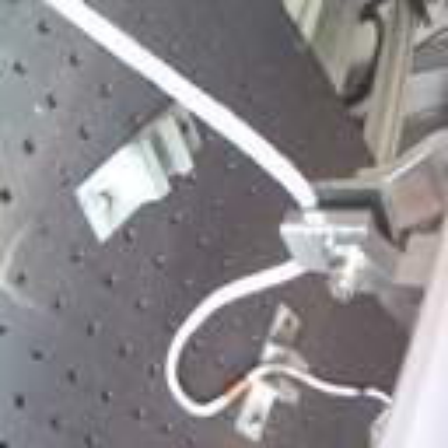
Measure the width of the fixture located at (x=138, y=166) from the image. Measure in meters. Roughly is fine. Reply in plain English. The width across the fixture located at (x=138, y=166) works out to 0.04m.
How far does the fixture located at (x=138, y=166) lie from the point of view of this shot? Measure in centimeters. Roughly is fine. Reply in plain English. From the viewpoint of this photo, the fixture located at (x=138, y=166) is 22cm away.
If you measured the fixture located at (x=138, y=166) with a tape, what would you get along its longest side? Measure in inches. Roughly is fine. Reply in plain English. Based on the photo, the length of the fixture located at (x=138, y=166) is estimated at 3in.
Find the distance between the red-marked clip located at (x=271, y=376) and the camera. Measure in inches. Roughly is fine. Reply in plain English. The range from the camera to the red-marked clip located at (x=271, y=376) is 12in.
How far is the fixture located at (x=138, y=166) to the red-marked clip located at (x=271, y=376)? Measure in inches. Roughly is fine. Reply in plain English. The distance of the fixture located at (x=138, y=166) from the red-marked clip located at (x=271, y=376) is about 7in.
